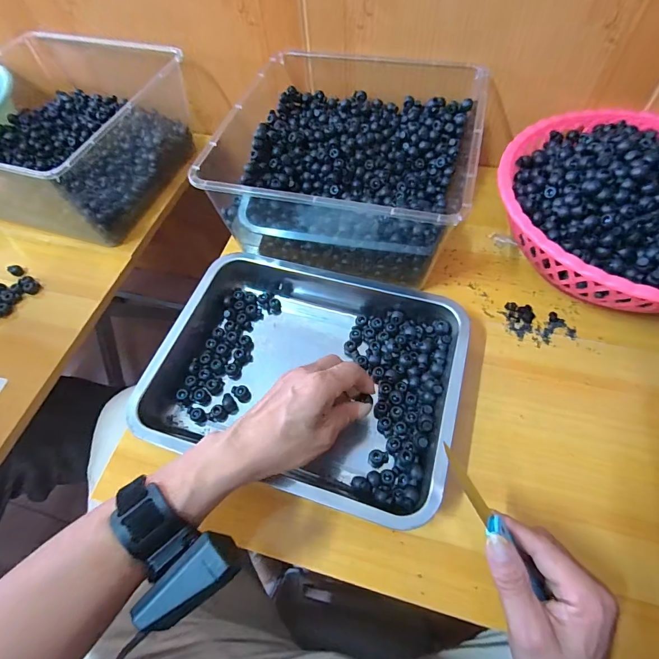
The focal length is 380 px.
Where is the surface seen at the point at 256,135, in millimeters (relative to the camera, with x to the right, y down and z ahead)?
(-98, -261, 510)

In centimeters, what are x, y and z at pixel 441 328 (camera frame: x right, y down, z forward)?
(12.7, -0.1, 42.8)

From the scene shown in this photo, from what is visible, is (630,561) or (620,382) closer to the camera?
(630,561)

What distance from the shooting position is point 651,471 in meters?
0.364

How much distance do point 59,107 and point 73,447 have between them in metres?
0.552

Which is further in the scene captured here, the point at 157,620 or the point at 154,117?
the point at 154,117

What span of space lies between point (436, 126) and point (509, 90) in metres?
0.108

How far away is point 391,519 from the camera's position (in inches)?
12.65

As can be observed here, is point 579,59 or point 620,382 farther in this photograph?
point 579,59

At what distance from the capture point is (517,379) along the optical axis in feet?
1.378

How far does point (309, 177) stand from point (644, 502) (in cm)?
51.1

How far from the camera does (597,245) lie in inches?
15.22

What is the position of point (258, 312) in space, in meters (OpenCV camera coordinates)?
(-0.090, -0.022, 0.477)

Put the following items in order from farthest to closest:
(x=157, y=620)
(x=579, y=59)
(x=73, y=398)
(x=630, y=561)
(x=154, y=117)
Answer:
(x=154, y=117) → (x=73, y=398) → (x=579, y=59) → (x=630, y=561) → (x=157, y=620)

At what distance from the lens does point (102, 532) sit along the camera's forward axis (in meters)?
0.260

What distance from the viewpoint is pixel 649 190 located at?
376 millimetres

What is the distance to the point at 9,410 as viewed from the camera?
436mm

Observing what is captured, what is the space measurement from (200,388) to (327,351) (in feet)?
0.491

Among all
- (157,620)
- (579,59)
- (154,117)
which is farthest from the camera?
(154,117)

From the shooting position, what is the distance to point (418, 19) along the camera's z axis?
47.5cm

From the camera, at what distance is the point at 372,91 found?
21.84 inches

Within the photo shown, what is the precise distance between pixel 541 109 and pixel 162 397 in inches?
23.88

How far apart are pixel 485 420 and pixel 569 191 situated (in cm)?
26.6
